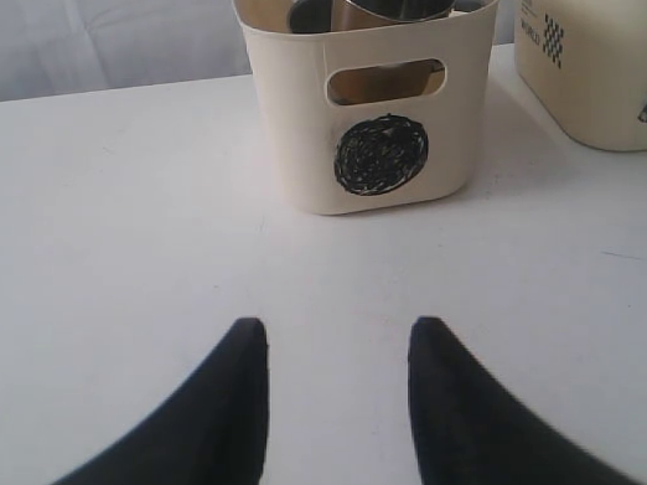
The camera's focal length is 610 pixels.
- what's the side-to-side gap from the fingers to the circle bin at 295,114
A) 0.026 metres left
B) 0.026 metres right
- A
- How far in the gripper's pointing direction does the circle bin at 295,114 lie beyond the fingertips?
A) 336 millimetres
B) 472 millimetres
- A
